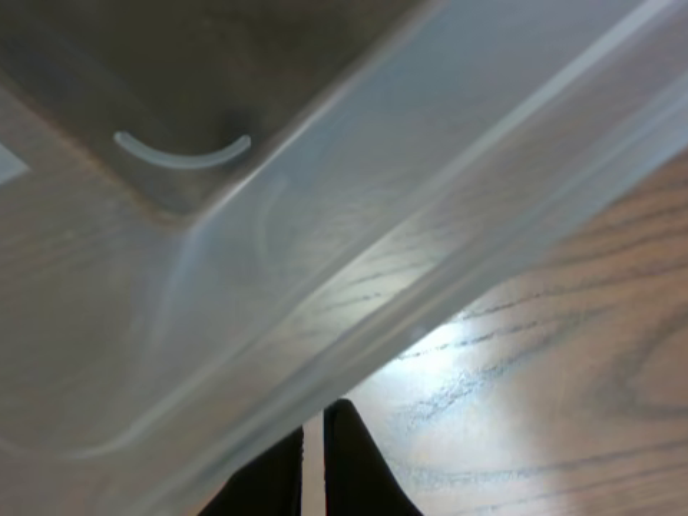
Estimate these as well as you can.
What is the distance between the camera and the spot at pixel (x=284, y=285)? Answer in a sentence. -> The estimated depth of the spot at pixel (x=284, y=285) from the camera is 14.5 centimeters.
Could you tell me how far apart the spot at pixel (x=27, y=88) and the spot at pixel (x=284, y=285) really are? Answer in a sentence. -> The estimated distance from the spot at pixel (x=284, y=285) to the spot at pixel (x=27, y=88) is 9.1 centimeters.
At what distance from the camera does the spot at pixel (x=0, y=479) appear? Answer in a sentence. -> The range from the camera to the spot at pixel (x=0, y=479) is 16.1 centimeters.
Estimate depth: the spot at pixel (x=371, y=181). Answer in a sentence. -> Relative to the camera, the spot at pixel (x=371, y=181) sits at a depth of 13.7 centimeters.
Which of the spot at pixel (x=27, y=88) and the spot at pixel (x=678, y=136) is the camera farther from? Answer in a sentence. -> For the spot at pixel (x=27, y=88) versus the spot at pixel (x=678, y=136), the deeper object is the spot at pixel (x=678, y=136).
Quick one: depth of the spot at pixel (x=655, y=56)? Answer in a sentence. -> The spot at pixel (x=655, y=56) sits 13.1 centimeters from the camera.
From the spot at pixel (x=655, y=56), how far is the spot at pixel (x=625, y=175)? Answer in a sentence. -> The spot at pixel (x=655, y=56) and the spot at pixel (x=625, y=175) sit about 3.3 centimeters from each other.
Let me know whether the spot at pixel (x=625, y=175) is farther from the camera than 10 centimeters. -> yes
